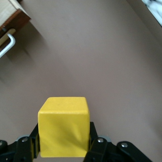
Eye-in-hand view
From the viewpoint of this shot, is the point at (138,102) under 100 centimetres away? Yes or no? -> Yes.
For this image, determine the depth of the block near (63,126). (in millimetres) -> 123 millimetres.
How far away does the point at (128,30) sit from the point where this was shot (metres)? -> 0.52 metres.
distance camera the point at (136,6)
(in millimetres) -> 511 millimetres.
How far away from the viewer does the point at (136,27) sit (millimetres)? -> 521 millimetres.
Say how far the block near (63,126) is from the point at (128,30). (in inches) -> 20 inches.
